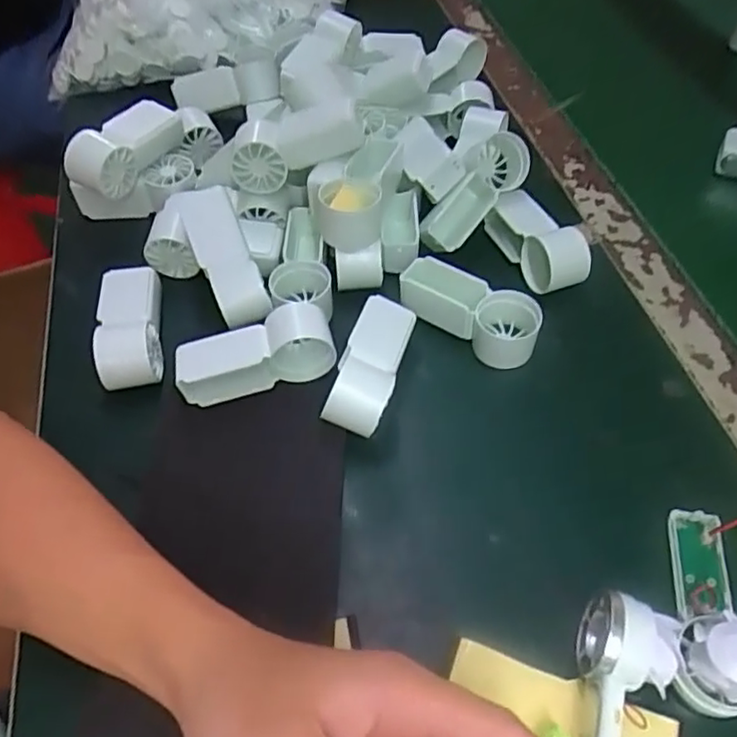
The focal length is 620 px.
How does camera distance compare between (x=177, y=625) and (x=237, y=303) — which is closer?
(x=177, y=625)

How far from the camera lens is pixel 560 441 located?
36.6 cm

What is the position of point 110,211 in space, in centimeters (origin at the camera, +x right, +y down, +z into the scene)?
(-20.1, -12.3, 48.4)

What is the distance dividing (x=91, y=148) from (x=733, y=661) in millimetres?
479

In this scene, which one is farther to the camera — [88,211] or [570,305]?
[88,211]

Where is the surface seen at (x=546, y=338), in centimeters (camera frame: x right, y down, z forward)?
(11.9, -2.0, 41.3)

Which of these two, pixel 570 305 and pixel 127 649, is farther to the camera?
pixel 570 305

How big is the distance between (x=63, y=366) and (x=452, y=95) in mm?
377

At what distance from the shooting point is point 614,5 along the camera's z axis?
2.651 ft

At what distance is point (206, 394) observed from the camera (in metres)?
0.372

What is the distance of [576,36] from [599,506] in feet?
2.567

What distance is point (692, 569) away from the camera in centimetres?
30.9

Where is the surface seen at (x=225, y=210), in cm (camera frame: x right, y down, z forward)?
(-9.4, -10.4, 40.7)

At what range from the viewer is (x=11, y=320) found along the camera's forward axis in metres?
0.934

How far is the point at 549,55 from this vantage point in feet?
3.012

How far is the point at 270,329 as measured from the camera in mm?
372

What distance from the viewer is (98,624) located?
25.8 centimetres

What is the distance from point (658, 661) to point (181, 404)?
0.939 ft

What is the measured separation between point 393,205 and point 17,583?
0.346 metres

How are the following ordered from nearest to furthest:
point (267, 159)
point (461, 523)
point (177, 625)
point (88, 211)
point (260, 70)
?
point (177, 625), point (461, 523), point (267, 159), point (88, 211), point (260, 70)

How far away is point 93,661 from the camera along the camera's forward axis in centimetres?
27.2

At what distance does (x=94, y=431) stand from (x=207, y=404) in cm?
7.0

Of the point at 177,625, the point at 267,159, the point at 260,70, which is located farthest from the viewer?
the point at 260,70
